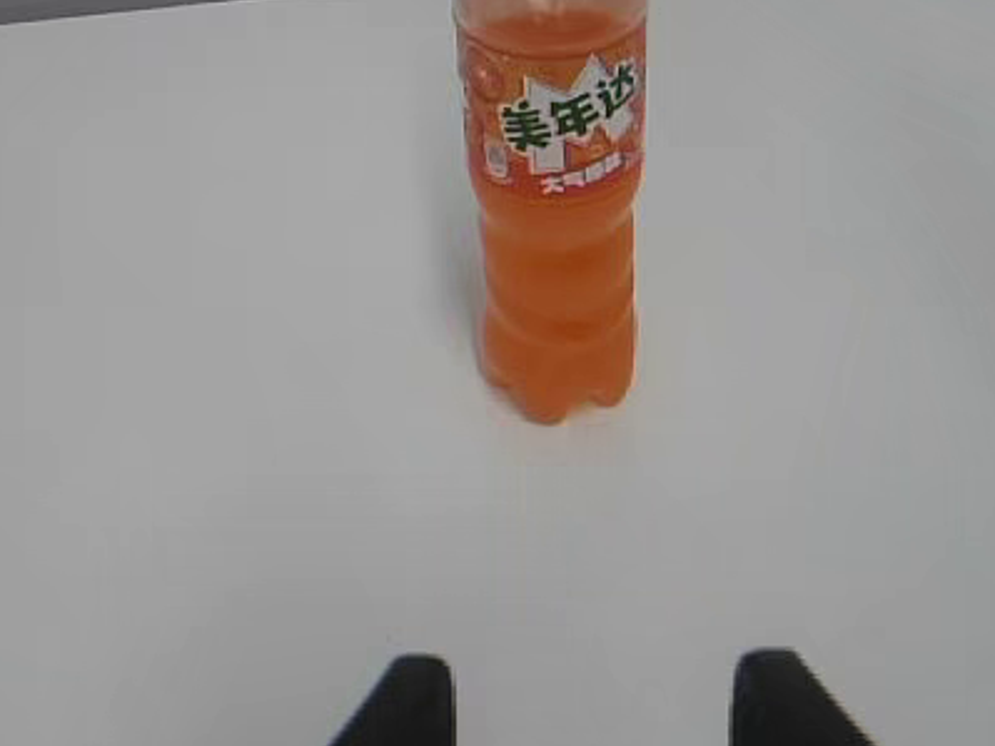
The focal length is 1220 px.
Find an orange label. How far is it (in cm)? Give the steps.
Location: (552, 121)
Opposite edges: (467, 118), (641, 111)
Apparent size = sqrt((641 - 467)^2 + (118 - 111)^2) = 174 px
Real size ≈ 5.5 cm
Depth = focal length * real size / apparent size = 1220 * 5.5 / 174 = 38.6 cm
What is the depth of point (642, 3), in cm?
36.8
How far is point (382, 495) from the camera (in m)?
0.447
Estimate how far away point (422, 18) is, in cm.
67.9
